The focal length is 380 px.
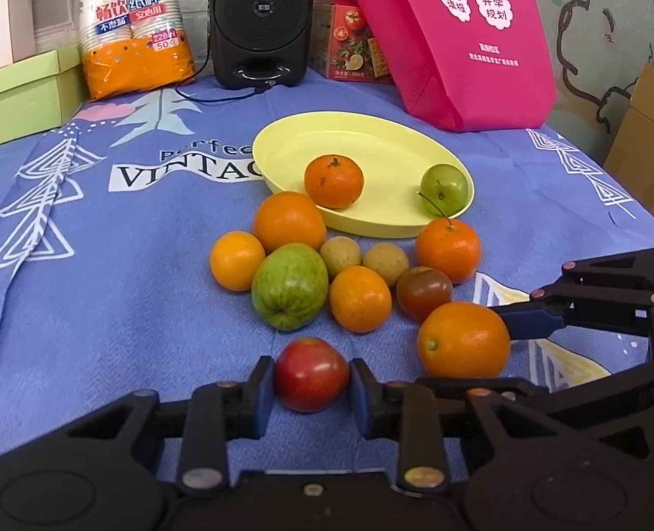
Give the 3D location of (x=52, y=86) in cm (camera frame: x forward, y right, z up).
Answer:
(32.2, -31.7, 21.4)

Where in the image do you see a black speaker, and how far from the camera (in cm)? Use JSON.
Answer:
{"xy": [261, 10], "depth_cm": 40.0}

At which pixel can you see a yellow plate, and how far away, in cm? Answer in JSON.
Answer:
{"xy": [378, 141], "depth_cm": 38.5}

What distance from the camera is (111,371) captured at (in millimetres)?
164

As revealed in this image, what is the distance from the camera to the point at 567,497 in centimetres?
4.7

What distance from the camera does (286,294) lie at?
0.184 metres

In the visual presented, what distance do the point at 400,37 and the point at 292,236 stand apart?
35.8cm

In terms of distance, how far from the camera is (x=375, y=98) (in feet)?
1.554

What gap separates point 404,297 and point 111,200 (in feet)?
0.751

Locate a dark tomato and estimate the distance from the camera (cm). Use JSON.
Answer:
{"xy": [424, 292], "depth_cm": 19.6}

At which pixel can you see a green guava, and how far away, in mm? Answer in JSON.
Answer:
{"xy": [290, 286], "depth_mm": 185}

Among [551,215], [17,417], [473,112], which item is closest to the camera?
[17,417]

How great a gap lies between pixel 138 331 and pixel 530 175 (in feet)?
1.381

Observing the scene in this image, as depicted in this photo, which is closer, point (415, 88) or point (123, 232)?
point (123, 232)

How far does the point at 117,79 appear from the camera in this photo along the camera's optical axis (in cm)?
40.4

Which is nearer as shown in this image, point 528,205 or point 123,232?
point 123,232

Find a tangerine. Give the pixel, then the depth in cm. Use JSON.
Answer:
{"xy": [333, 181], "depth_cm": 26.5}

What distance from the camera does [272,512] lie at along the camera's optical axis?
5.1 centimetres

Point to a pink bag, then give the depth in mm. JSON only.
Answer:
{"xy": [444, 25], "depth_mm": 411}

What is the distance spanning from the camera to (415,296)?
0.648 ft

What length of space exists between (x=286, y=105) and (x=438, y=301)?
329 mm

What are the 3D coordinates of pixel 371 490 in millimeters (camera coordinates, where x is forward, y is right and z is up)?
(57, 8, -38)

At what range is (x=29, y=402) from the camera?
13.9 centimetres
